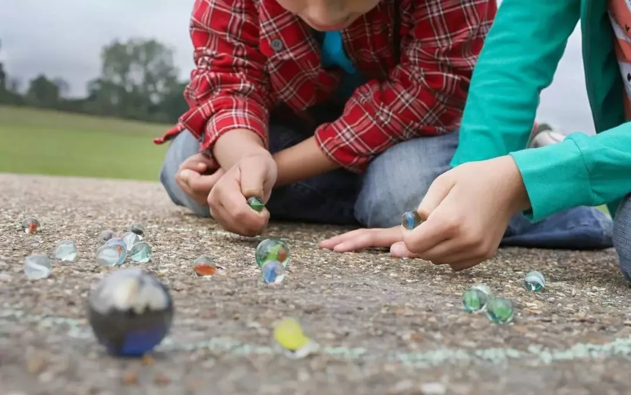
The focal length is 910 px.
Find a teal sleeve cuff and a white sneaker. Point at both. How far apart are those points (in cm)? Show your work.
Teal sleeve cuff: at (554, 179), depth ≈ 74.4 cm
White sneaker: at (545, 136), depth ≈ 104.8 cm
Gap in the image plane ≈ 8.9 cm
Depth gap = 104.8 − 74.4 = 30.4 cm
Distance = √(gap in the image plane² + depth gap²) = √(8.9² + 30.4²) = 31.7 cm
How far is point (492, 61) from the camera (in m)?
0.874
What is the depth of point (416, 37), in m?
0.938
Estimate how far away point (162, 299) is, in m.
0.570
